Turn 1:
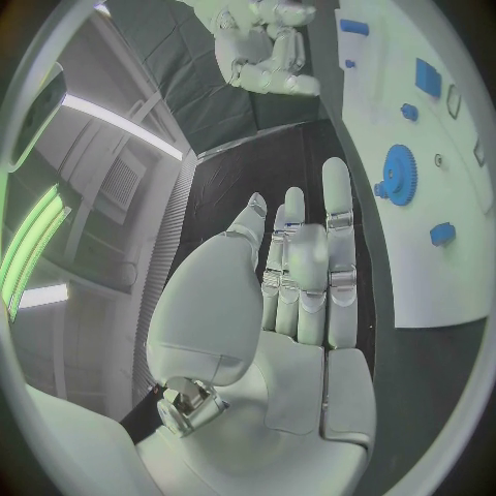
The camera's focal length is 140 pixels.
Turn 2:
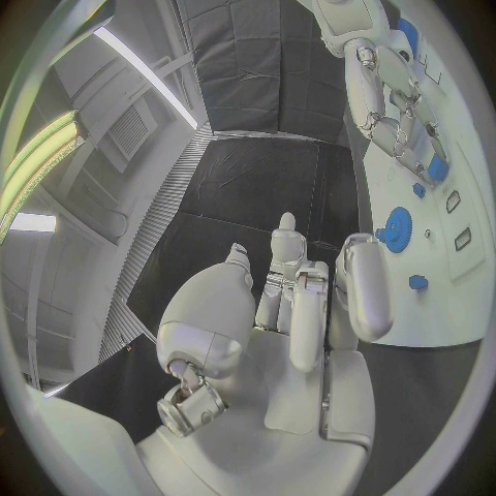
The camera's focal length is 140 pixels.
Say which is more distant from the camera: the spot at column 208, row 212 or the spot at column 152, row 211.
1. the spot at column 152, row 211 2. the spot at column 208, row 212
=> 1
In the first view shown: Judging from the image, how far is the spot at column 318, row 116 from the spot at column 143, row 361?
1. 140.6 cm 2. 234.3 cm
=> 2
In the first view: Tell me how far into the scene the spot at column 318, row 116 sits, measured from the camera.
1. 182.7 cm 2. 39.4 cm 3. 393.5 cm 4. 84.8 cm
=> 4
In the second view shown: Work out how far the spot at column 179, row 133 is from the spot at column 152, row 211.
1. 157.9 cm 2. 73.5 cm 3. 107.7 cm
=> 3
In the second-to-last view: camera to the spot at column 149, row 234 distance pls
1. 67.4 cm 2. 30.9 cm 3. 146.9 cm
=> 3
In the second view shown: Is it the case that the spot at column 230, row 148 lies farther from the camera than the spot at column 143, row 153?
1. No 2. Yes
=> 1
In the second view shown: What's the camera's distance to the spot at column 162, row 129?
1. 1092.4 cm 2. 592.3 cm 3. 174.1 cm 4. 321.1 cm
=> 3
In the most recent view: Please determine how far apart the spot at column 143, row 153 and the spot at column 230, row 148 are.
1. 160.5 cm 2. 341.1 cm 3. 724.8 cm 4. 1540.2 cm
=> 1
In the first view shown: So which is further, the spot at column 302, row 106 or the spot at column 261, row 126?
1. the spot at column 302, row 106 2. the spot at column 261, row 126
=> 2
